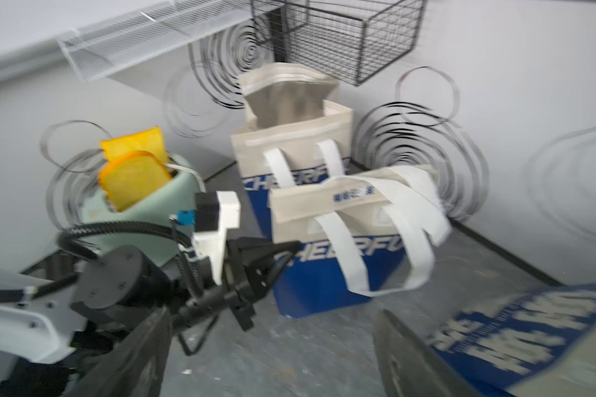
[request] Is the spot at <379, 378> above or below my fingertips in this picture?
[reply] below
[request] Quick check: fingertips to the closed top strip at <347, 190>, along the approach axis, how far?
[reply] 18 centimeters
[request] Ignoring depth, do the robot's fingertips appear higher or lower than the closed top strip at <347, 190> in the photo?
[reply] lower
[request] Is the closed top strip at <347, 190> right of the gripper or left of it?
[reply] right
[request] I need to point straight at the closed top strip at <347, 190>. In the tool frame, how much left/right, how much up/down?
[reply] 8 centimeters right, 4 centimeters down
